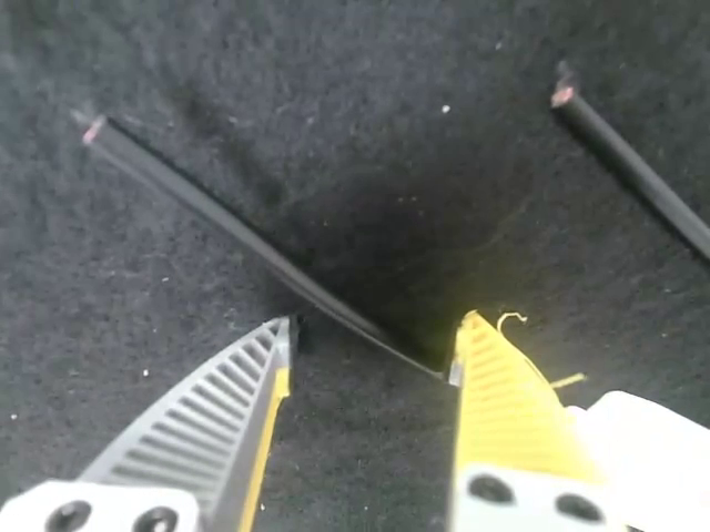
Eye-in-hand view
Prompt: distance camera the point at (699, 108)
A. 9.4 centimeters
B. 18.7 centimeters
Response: A. 9.4 centimeters

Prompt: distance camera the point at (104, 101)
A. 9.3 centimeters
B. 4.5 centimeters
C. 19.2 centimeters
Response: A. 9.3 centimeters

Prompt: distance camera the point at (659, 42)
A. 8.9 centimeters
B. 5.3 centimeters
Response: A. 8.9 centimeters

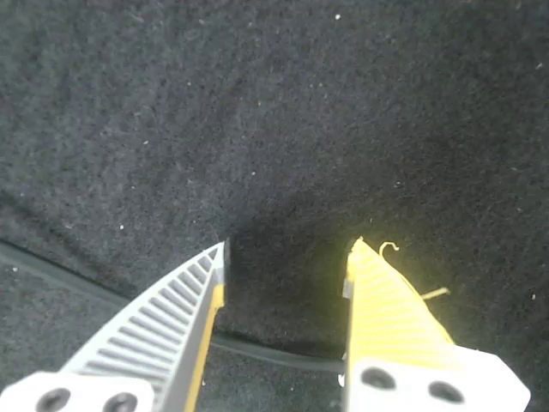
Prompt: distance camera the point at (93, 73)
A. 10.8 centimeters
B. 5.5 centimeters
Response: A. 10.8 centimeters

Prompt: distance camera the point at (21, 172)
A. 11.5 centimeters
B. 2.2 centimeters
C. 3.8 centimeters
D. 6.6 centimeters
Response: A. 11.5 centimeters

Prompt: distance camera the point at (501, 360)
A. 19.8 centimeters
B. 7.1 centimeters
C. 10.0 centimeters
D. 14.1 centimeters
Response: D. 14.1 centimeters

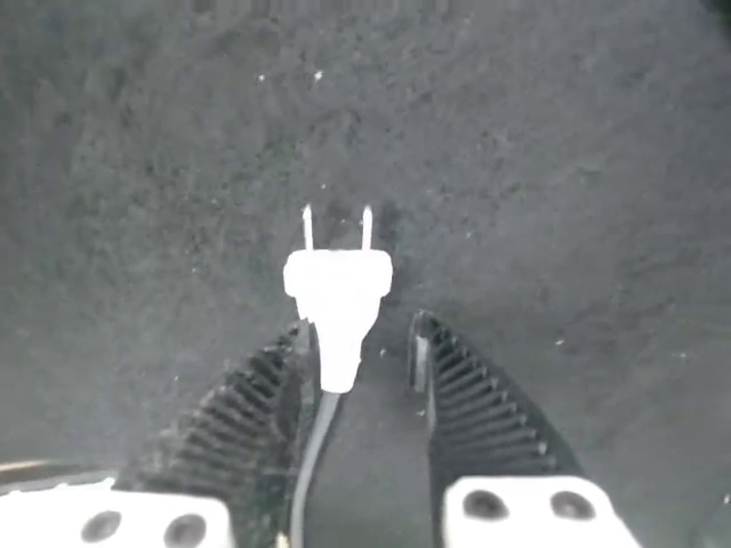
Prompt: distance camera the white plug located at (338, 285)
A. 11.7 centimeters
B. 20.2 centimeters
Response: A. 11.7 centimeters

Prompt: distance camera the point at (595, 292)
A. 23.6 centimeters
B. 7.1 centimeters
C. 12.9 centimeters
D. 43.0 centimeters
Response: C. 12.9 centimeters

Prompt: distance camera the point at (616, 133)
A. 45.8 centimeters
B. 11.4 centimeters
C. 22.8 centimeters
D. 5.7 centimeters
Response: B. 11.4 centimeters

